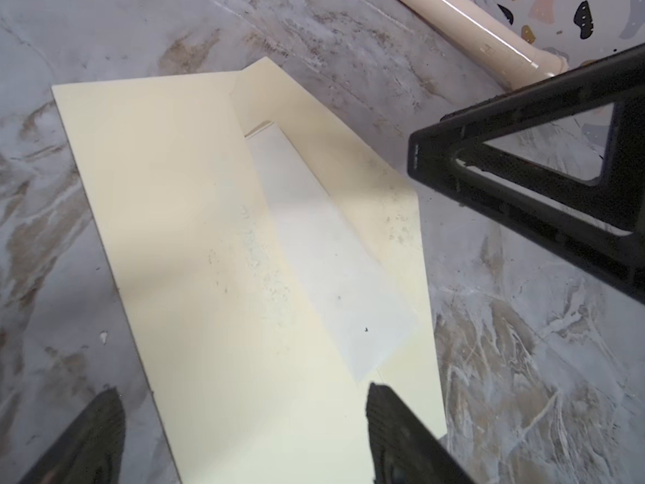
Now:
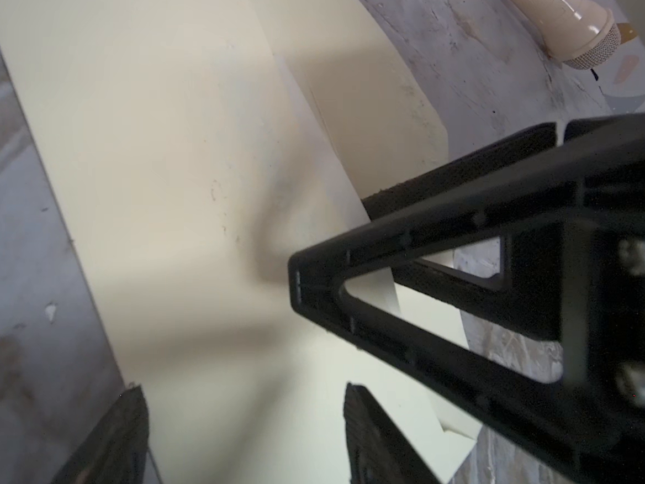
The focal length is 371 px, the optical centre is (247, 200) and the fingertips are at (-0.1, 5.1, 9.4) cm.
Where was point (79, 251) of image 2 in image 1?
[122, 295]
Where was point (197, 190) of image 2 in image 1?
[198, 256]
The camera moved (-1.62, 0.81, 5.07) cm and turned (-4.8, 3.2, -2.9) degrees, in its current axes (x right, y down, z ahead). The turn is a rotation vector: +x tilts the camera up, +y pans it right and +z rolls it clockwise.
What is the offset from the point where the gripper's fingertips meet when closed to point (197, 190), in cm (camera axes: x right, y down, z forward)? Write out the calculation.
In image 1: (198, 256)
Lens distortion: small, but non-square pixels can throw off triangulation
Depth by eye: about 12.3 cm
Right of the camera = (x - centre x) * depth / focal length = (197 - 247) * 12.3 / 371 = -1.7 cm
Down from the camera = (y - centre y) * depth / focal length = (190 - 200) * 12.3 / 371 = -0.3 cm
Offset = (right, down, depth) - fingertips = (-1.7, -0.3, 12.3) - (-0.1, 5.1, 9.4) = (-1.6, -5.4, 2.9) cm
Between the fingers? no
